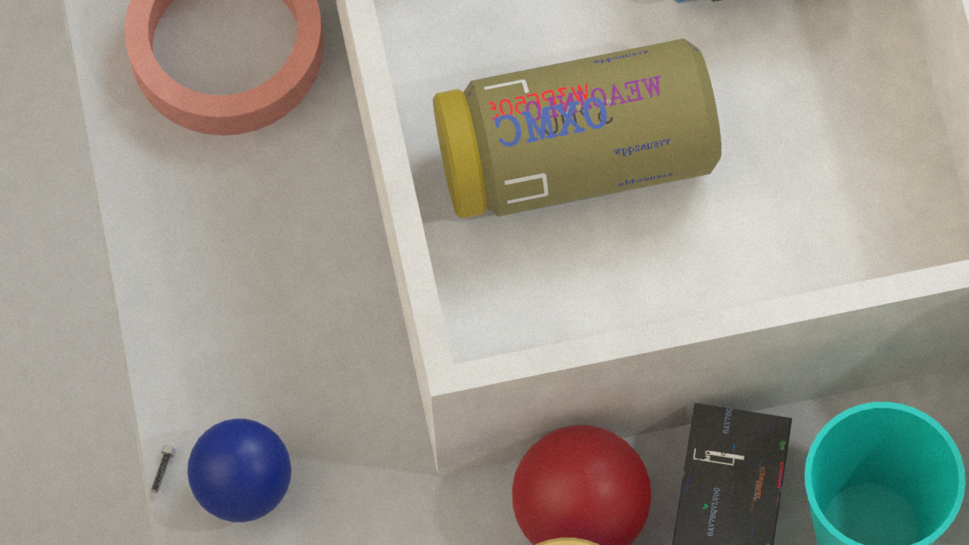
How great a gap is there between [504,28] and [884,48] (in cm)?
19.4

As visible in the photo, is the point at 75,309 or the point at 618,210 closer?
the point at 618,210

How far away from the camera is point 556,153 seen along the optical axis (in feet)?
5.716

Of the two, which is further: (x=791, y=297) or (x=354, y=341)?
(x=354, y=341)

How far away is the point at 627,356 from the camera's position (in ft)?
5.398

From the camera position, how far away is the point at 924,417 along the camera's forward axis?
1669mm

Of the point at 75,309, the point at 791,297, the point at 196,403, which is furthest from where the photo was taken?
the point at 75,309

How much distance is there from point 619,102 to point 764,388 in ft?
0.511

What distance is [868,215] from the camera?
1794 millimetres

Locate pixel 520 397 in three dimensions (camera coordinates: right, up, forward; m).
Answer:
(0.017, -0.058, 1.668)

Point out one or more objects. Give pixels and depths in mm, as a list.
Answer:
- cup [883, 478]: 1735 mm

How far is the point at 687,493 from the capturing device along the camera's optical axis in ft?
5.601

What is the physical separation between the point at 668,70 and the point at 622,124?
35 millimetres

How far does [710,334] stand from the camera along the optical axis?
1.649 meters

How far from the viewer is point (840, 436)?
5.527ft

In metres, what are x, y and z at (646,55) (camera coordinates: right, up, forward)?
(0.079, 0.106, 1.759)

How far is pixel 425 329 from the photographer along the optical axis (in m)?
1.652

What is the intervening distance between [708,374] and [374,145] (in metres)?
0.194
